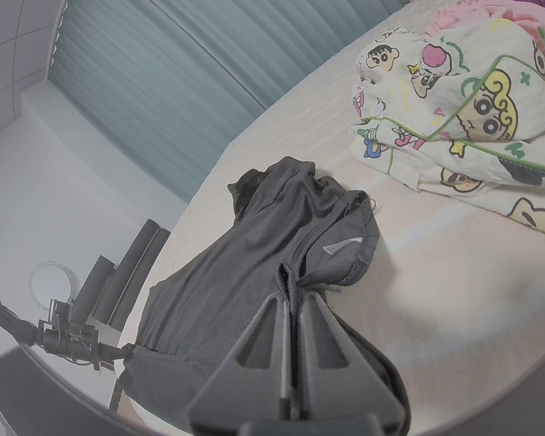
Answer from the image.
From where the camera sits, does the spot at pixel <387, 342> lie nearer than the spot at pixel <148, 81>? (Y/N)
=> Y
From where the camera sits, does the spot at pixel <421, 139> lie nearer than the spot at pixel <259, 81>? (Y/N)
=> Y
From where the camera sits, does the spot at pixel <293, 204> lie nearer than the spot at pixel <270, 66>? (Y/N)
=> Y
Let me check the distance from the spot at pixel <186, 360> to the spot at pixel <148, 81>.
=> roughly 208.2 cm
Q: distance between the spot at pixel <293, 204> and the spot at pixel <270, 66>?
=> roughly 145.3 cm
